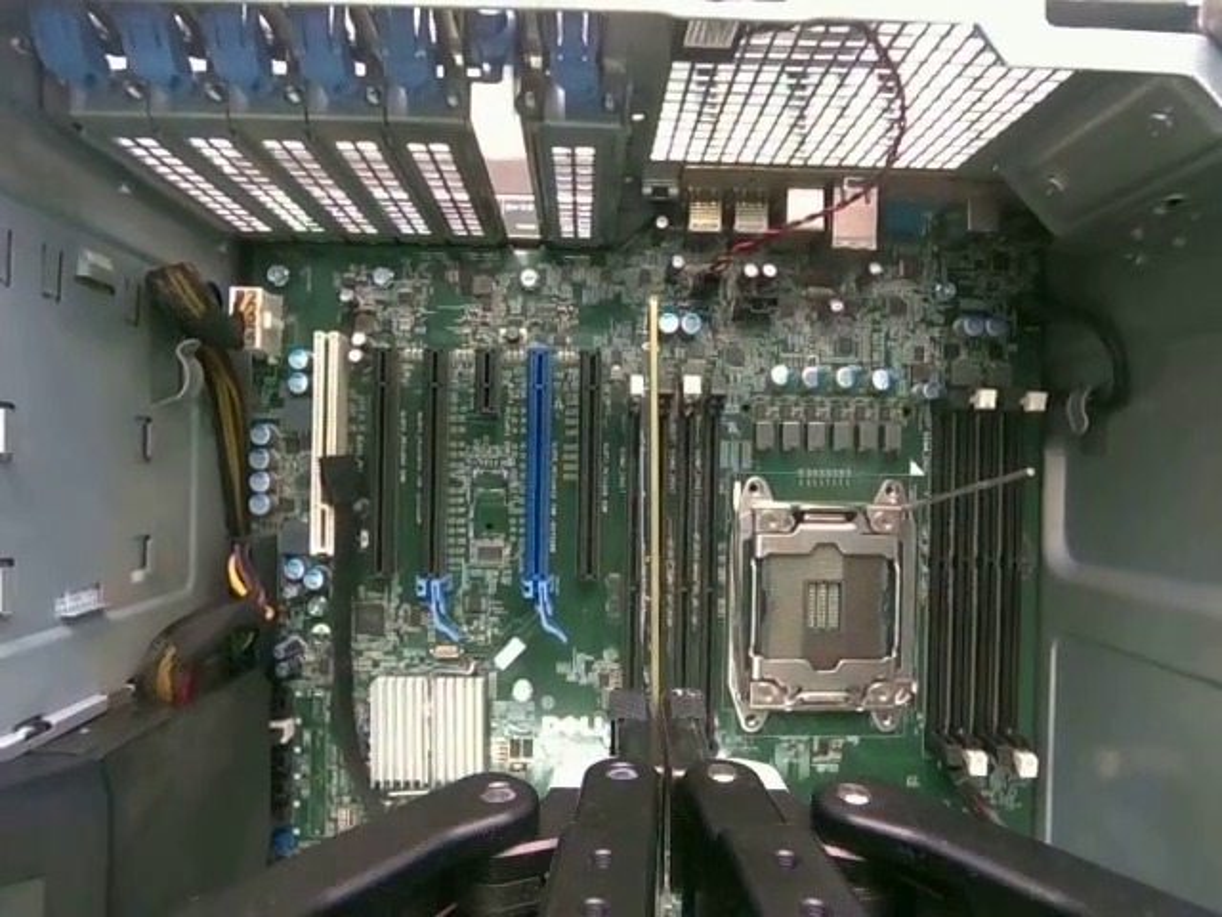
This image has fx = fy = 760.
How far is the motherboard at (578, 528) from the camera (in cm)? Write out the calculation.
Real span: about 30.8 cm
Edges: (278, 537), (1036, 515)
Span in pixels = sqrt((1036 - 278)^2 + (537 - 515)^2) = 758 px
Depth = focal length * real span / span in pixels = 760 * 30.8 / 758 = 30.9 cm
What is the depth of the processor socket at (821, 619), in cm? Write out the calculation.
Real span: about 8.4 cm
Edges: (821, 503), (821, 711)
Span in pixels = 711 - 503 = 208 px
Depth = focal length * real span / span in pixels = 760 * 8.4 / 208 = 30.7 cm
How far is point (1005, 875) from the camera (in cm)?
8.4
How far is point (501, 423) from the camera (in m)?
0.303
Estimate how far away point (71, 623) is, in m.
0.207
